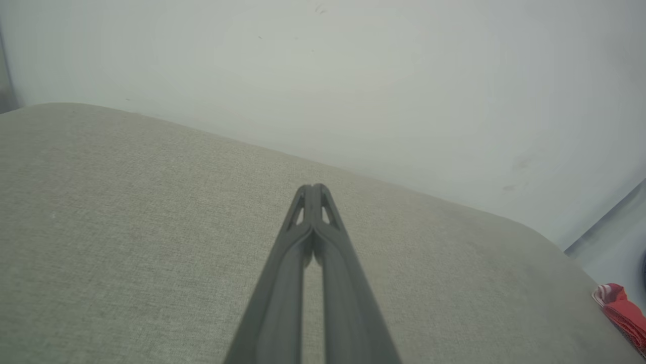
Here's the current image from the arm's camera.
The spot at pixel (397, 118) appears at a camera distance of 65 centimeters.
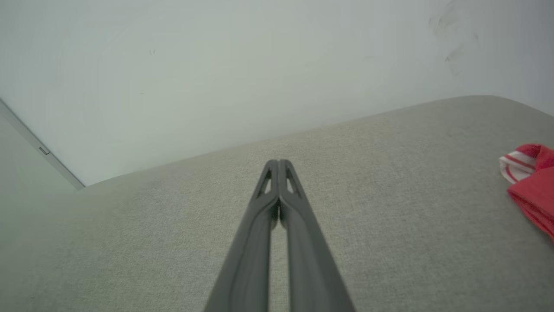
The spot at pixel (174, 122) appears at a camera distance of 68 centimeters.
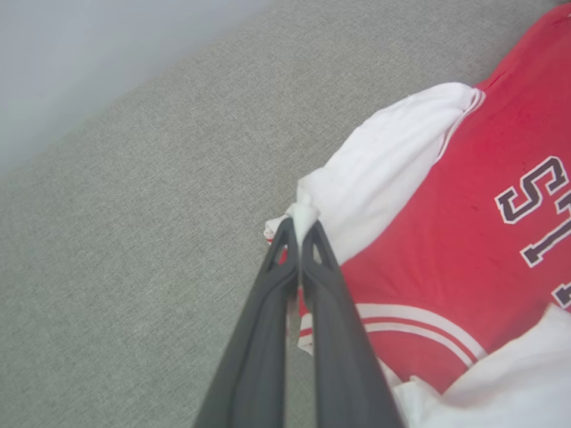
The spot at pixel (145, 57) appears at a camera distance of 45 centimeters.
